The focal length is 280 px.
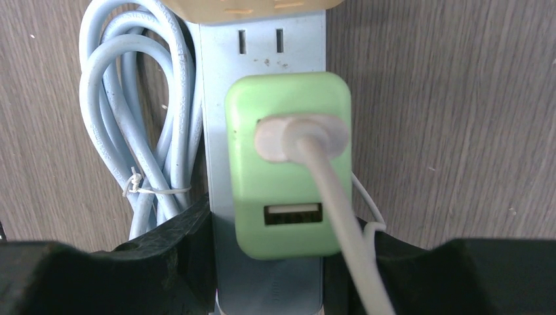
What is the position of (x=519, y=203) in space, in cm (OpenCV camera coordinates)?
(12.4, 2.1, 14.2)

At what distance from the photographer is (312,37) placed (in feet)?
0.313

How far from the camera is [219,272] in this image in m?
0.110

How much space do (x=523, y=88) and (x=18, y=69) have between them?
255 millimetres

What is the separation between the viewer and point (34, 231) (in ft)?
0.627

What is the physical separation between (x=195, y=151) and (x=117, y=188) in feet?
0.211

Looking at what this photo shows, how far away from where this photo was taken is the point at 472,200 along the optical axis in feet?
0.477

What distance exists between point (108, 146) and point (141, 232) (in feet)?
0.149

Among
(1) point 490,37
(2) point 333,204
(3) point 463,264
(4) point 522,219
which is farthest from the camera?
(4) point 522,219

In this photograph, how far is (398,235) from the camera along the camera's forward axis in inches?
6.18

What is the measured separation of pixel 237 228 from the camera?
0.082 meters

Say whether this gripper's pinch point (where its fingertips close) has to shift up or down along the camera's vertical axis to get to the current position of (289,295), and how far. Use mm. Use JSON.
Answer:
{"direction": "down", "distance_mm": 34}

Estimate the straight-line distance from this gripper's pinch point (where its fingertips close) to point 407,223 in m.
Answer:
0.077

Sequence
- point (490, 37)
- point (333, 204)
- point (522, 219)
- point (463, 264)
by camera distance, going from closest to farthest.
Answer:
point (463, 264) → point (333, 204) → point (490, 37) → point (522, 219)

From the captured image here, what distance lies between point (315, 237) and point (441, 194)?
0.100m

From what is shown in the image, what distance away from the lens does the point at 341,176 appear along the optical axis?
0.243 feet

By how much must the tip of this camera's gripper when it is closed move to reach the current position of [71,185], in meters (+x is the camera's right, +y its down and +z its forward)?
(-0.124, -0.003, 0.026)

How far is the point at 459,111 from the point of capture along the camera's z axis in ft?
0.435

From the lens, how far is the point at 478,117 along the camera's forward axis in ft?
0.434

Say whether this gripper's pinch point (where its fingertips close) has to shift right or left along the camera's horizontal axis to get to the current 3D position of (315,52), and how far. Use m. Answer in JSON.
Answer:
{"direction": "right", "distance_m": 0.017}

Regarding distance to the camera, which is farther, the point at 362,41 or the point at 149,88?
the point at 149,88

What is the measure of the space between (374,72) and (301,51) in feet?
0.170

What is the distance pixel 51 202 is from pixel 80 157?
4.3 centimetres

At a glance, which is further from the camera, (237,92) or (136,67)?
(136,67)

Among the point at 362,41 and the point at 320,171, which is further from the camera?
the point at 362,41

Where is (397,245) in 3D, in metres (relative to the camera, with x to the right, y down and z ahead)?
(0.033, 0.023, 0.076)

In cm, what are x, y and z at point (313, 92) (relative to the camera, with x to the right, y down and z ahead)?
(1.0, -1.8, 7.4)
